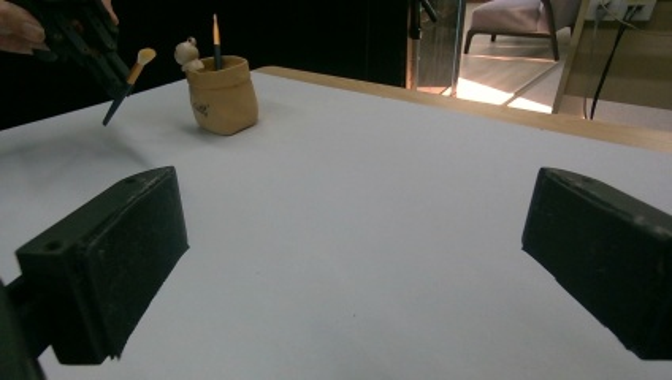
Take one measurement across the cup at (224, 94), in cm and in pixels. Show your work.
Actual size ≈ 7.5 cm
Edges: (190, 103), (252, 88)
Size in the image = √((252 - 190)² + (103 - 88)²) = 64 px
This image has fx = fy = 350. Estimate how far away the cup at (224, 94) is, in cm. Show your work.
Depth = focal length · actual size / size in the image = 350 · 7.5 / 64 = 41.0 cm
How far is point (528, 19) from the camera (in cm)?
273.8
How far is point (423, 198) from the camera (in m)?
0.269
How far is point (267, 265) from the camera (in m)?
0.226
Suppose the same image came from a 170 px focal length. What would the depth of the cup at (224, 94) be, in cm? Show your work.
Depth = focal length · actual size / size in the image = 170 · 7.5 / 64 = 19.9 cm
